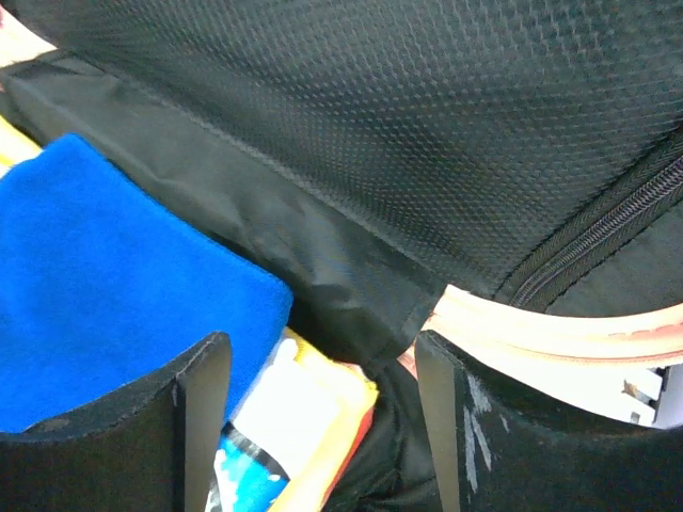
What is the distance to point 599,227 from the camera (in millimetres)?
177

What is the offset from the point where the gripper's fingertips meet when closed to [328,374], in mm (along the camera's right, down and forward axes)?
(-1, 18, 72)

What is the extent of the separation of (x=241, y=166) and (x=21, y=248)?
107mm

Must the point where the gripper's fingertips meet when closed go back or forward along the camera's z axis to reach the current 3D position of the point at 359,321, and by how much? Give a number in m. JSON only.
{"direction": "forward", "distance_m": 0.087}

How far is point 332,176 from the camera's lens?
0.768 feet

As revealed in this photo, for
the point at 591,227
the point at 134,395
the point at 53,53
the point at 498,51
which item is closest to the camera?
the point at 134,395

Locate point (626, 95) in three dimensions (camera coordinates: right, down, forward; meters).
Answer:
(0.083, -0.046, 0.137)

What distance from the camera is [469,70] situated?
155 mm

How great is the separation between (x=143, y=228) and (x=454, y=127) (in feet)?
0.472

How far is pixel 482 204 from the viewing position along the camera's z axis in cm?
20.0

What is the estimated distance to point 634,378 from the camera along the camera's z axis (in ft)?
1.296

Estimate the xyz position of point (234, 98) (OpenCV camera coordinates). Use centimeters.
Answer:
(-5.2, -7.6, 22.4)

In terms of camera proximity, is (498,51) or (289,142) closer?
(498,51)

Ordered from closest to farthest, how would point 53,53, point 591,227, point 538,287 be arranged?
1. point 591,227
2. point 538,287
3. point 53,53

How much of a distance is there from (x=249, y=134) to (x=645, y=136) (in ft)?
0.563

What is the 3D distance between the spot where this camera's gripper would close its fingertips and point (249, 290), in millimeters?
77

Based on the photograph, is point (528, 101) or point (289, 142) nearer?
point (528, 101)

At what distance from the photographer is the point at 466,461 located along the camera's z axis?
0.096 m

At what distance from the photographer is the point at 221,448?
194 millimetres

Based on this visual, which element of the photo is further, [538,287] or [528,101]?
[538,287]

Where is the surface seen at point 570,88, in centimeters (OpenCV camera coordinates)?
(6.9, -5.1, 14.3)

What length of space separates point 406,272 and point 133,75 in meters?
0.178

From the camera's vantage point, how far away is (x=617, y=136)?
148mm

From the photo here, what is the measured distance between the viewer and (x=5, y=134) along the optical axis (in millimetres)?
233

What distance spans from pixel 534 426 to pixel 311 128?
6.77 inches

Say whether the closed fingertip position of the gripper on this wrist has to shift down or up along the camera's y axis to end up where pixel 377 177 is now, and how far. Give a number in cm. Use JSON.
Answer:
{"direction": "up", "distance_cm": 7.4}

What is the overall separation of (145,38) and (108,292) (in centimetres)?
12.2
